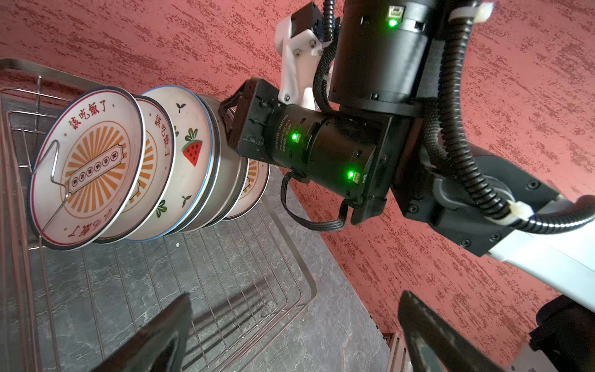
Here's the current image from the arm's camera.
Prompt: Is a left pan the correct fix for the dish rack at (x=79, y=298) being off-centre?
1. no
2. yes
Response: 2

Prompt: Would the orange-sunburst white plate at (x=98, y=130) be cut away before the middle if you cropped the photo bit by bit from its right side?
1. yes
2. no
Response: 2

